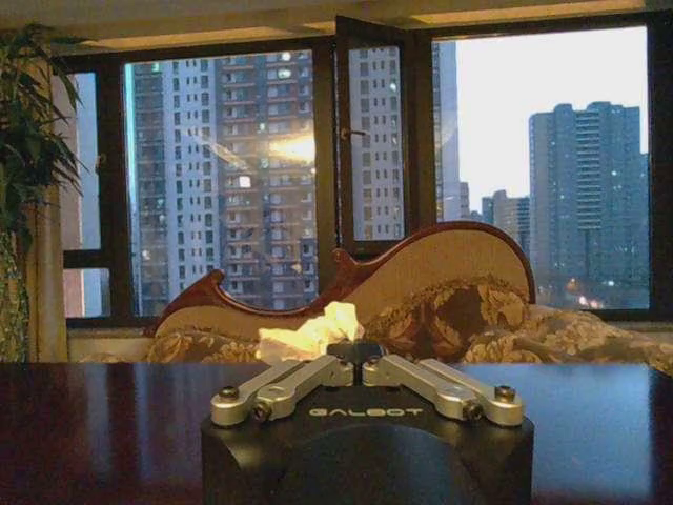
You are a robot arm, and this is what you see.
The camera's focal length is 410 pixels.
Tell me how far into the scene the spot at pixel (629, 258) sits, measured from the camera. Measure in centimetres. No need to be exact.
The camera is 237 cm from the spot at pixel (629, 258).

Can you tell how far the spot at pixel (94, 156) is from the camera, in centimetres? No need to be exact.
Close to 257 cm.

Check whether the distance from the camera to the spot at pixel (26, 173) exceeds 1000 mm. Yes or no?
yes

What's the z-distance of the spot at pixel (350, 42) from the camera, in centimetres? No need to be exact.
Around 229 cm.

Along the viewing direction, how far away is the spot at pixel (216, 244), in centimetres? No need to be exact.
About 257 cm.

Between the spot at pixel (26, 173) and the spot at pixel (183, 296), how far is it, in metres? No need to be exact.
Somewhere around 0.87 m.

